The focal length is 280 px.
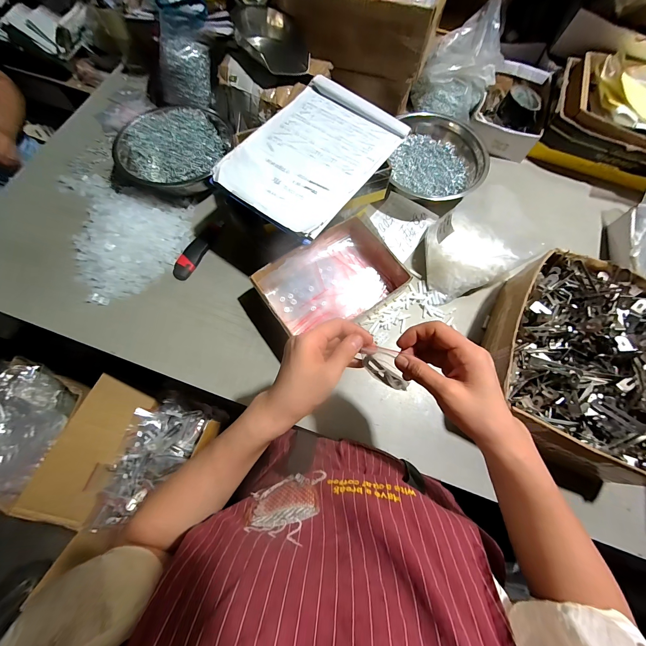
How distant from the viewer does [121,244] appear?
58.1 centimetres

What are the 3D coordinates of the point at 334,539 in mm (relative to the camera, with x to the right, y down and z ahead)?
(10, 191, 251)

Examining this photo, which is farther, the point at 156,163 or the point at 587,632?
the point at 156,163

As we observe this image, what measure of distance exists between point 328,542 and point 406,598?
0.072 meters

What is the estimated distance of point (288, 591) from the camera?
190 millimetres

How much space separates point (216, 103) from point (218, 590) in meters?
0.966

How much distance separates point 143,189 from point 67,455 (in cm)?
59.8

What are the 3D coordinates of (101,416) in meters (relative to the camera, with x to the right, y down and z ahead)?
(-0.508, 0.214, 0.651)

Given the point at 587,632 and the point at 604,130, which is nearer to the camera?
the point at 587,632

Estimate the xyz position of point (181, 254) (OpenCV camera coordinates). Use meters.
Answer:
(-0.296, -0.145, 0.597)

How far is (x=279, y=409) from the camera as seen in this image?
29.2cm

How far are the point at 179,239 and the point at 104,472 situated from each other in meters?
0.519

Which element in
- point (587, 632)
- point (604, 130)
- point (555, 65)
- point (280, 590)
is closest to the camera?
point (280, 590)

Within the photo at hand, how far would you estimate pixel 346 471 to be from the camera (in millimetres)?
352

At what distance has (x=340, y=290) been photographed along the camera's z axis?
0.552 m

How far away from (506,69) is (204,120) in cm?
78.1

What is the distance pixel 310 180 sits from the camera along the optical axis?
18.98 inches

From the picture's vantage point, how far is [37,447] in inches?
28.74

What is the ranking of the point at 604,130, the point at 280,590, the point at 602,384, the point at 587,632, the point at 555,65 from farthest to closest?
the point at 555,65, the point at 604,130, the point at 602,384, the point at 587,632, the point at 280,590

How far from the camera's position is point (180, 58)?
2.056 feet

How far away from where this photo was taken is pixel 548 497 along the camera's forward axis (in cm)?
27.1

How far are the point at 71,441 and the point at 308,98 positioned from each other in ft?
2.812

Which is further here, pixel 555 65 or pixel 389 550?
pixel 555 65
